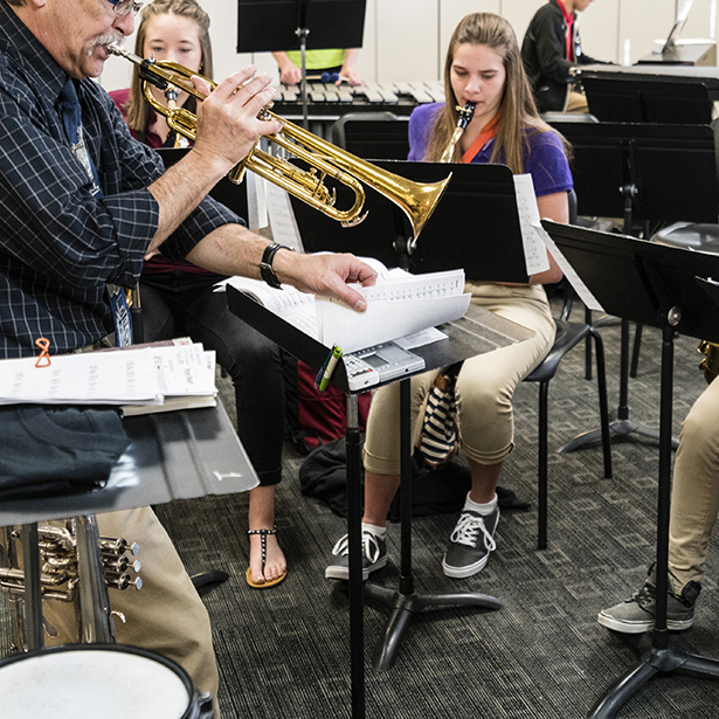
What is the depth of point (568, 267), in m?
2.516
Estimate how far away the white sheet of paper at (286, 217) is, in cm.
273.8
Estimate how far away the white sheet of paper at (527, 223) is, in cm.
288.3
